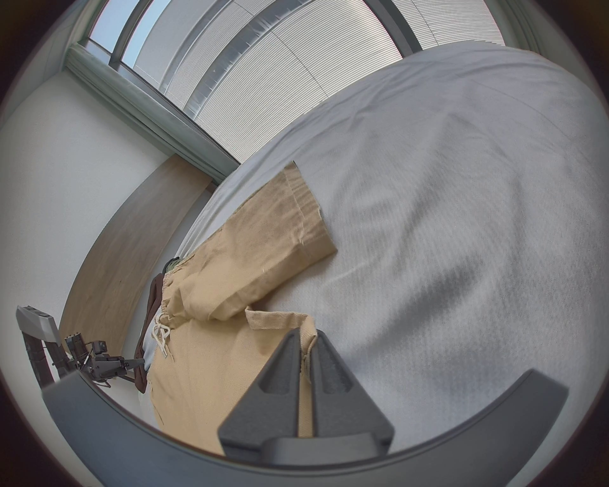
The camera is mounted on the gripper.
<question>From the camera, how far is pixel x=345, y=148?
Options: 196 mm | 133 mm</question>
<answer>196 mm</answer>
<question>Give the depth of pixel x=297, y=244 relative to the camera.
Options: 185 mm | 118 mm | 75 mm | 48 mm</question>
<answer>118 mm</answer>
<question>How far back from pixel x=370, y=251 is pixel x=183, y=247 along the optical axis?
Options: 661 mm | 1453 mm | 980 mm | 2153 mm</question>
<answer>661 mm</answer>
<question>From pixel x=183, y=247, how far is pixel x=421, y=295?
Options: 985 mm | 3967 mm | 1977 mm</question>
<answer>985 mm</answer>
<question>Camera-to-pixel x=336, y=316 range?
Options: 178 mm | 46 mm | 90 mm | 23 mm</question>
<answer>90 mm</answer>
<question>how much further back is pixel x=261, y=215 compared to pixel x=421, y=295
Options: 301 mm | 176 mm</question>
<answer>176 mm</answer>
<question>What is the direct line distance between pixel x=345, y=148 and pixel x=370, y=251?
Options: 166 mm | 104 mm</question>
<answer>166 mm</answer>
